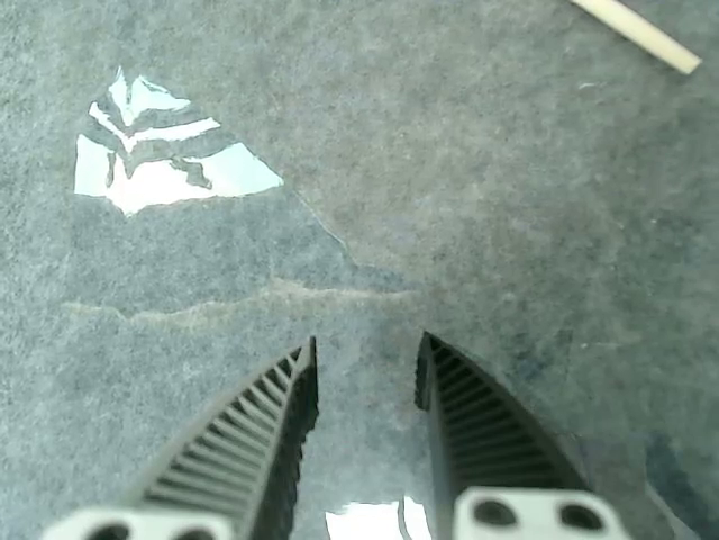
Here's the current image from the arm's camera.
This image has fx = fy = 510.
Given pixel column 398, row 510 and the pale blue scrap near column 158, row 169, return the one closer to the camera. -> pixel column 398, row 510
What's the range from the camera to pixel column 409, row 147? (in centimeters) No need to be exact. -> 15 centimeters
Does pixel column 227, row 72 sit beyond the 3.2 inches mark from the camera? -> yes
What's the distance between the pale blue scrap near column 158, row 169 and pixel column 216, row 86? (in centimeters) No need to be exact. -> 3 centimeters
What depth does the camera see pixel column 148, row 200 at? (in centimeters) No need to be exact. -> 17 centimeters
